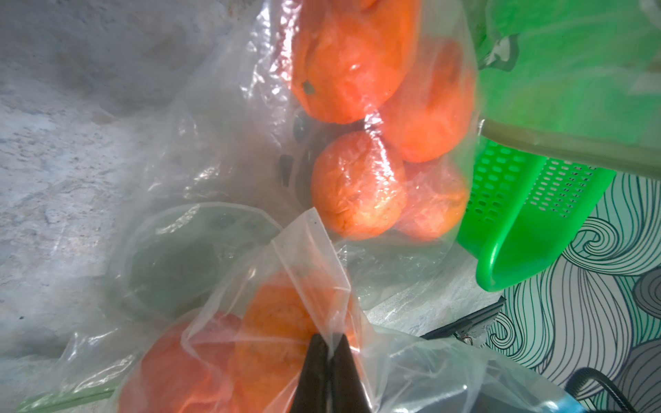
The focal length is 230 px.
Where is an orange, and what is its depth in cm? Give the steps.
Location: (359, 191)
Edge pixels: (355, 132), (360, 239)
Size in pixels = √((360 - 355)² + (239 - 132)²) = 107 px
True size ≈ 6.5 cm
Distance from the camera = focal length × true size / size in pixels = 230 × 6.5 / 107 = 14.0 cm
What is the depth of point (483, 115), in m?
0.156
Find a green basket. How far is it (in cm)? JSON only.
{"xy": [547, 200], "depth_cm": 33.7}
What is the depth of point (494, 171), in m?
0.190
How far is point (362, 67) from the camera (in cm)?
9.7
